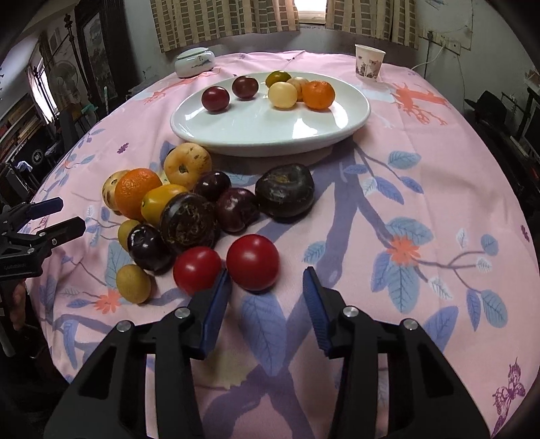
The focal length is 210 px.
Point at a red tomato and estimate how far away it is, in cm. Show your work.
Pixel: (252, 256)
Endpoints: (252, 234), (252, 290)
Apparent size = 290 - 234 = 56 px
True size ≈ 3.2 cm
Distance from the camera = focal length * true size / apparent size = 210 * 3.2 / 56 = 12.0 cm
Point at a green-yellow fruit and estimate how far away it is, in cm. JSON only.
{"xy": [134, 284], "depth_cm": 11.0}
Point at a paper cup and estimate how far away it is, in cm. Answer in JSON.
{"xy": [370, 58], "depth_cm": 30.2}
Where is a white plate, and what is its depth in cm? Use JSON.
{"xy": [252, 128], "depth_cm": 22.9}
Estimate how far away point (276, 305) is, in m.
0.118
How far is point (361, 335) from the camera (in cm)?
6.1
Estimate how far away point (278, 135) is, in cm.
21.3
